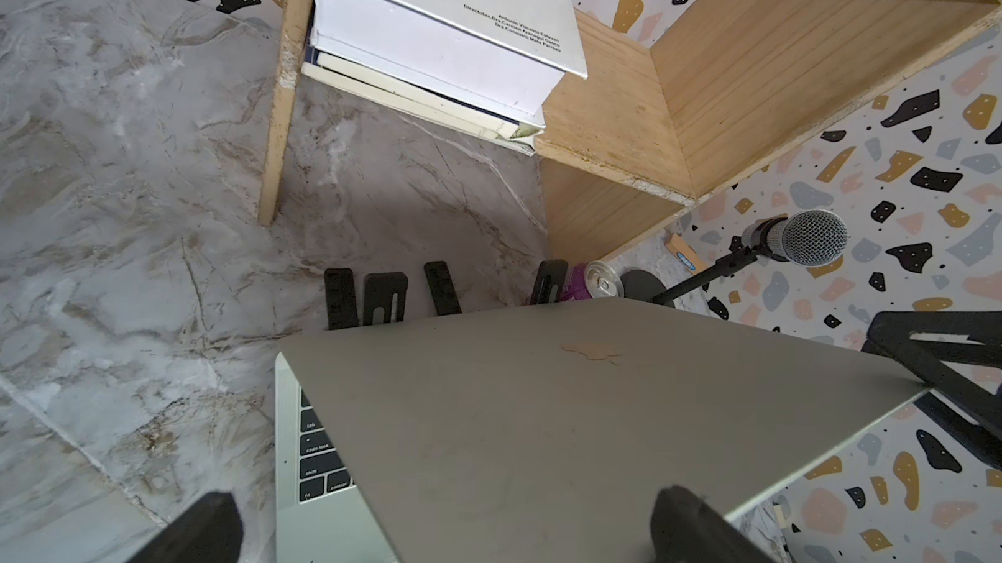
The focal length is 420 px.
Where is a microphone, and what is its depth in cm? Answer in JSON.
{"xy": [807, 240], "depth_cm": 39.0}
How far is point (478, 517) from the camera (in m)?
0.118
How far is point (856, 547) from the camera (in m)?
0.566
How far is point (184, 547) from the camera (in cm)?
7.3
